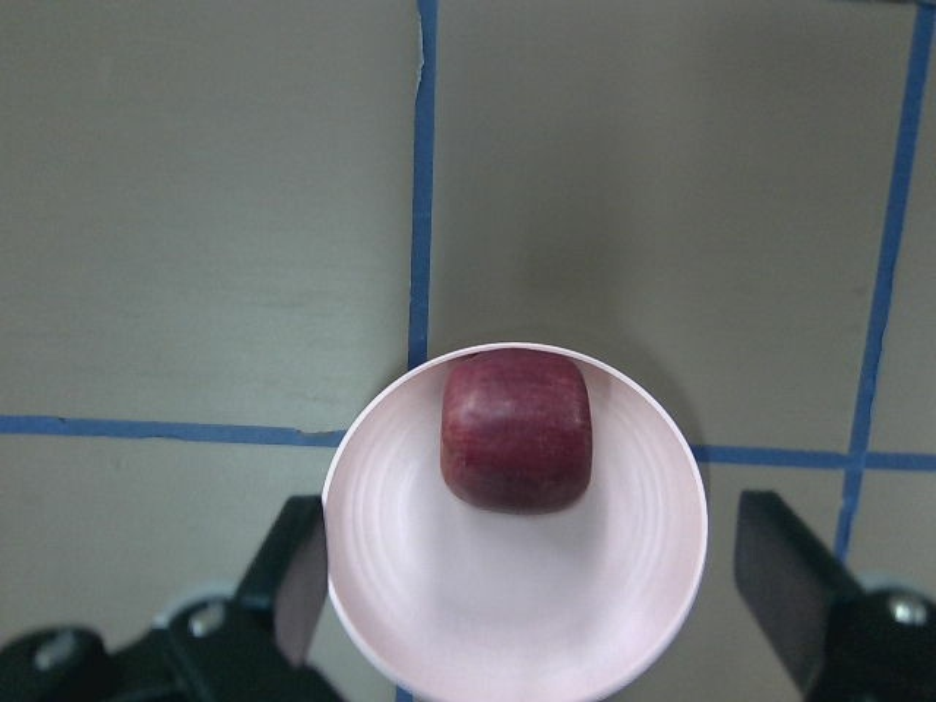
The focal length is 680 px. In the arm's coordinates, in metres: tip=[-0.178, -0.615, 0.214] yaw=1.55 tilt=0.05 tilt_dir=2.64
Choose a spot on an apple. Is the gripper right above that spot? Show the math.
Apple: pixel (515, 402)
Where the gripper would land: (506, 388)
Error right in the image ≈ 0.004 m
Error up in the image ≈ -0.005 m
Image right, in the arm's axes = (cos(yaw), sin(yaw)) = (cos(1.55), sin(1.55)) = (0.021, 1.000)
Image up, in the arm's axes = (-sin(yaw), cos(yaw)) = (-1.000, 0.021)
Move = error right × image right + error up × image up = 0.004 × (0.021, 1.000) + (-0.005) × (-1.000, 0.021) = (0.005, 0.004) m
New position = tip + move = (-0.178, -0.615) + (0.005, 0.004) = (-0.173, -0.611) m
Length of the move = √(0.005² + 0.004²) = 0.006 m
Lined up (within 0.02 m)? 0.006 < 0.02, so yes
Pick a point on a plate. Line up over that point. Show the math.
Plate: pixel (470, 603)
Where the gripper would land: (506, 388)
Error right in the image ≈ -0.019 m
Error up in the image ≈ -0.135 m
Image right, in the arm's axes = (cos(yaw), sin(yaw)) = (cos(1.55), sin(1.55)) = (0.021, 1.000)
Image up, in the arm's axes = (-sin(yaw), cos(yaw)) = (-1.000, 0.021)
Move = error right × image right + error up × image up = -0.019 × (0.021, 1.000) + (-0.135) × (-1.000, 0.021) = (0.135, -0.022) m
New position = tip + move = (-0.178, -0.615) + (0.135, -0.022) = (-0.043, -0.637) m
Length of the move = √(0.135² + (-0.022)²) = 0.137 m
Lined up before the move (within 0.02 m)? 0.137 ≥ 0.02, so no
